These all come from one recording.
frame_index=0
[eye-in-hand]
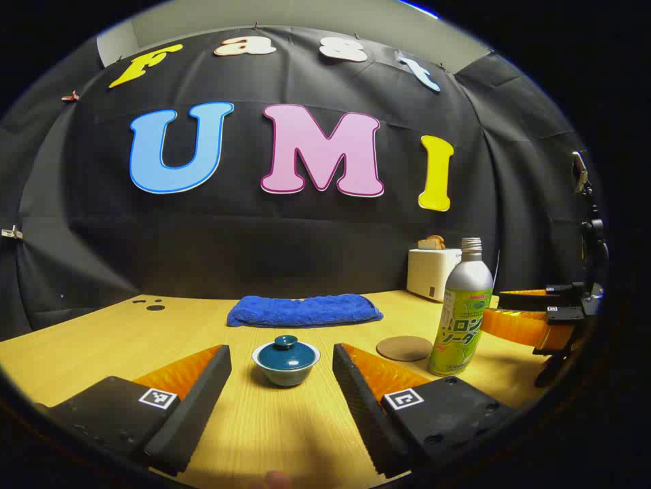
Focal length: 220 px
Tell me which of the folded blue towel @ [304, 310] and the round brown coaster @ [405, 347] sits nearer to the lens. The round brown coaster is in front.
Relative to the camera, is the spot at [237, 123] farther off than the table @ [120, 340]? Yes.
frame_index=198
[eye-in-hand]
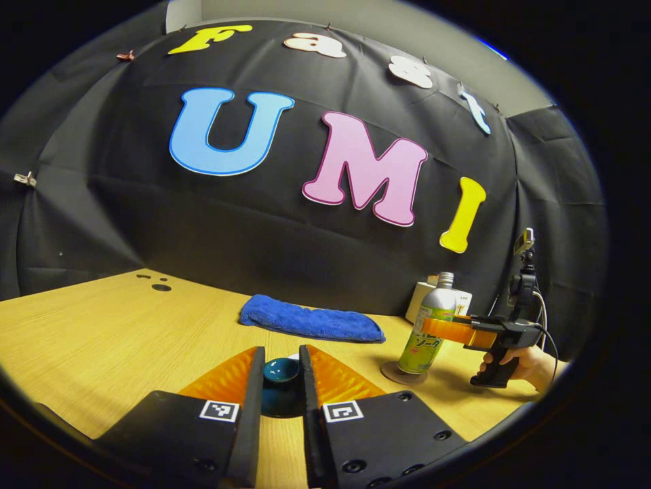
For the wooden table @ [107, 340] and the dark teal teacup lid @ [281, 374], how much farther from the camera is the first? 35 millimetres behind.
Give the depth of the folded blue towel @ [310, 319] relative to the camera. The depth is 457 millimetres.
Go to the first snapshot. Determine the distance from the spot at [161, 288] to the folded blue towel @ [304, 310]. Around 457 millimetres.
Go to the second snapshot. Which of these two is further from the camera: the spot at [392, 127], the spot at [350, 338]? That would be the spot at [392, 127].
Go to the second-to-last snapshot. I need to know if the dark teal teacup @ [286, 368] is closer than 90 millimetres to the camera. No.
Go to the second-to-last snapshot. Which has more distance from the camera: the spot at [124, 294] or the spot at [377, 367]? The spot at [124, 294], I'd say.
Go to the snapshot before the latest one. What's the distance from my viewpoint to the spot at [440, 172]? The depth is 645 millimetres.
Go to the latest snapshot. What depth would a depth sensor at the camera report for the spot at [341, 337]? The spot at [341, 337] sits about 413 millimetres away.
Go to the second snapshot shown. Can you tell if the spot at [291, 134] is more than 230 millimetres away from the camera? Yes.
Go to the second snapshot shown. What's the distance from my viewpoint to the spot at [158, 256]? Depth: 495 millimetres.
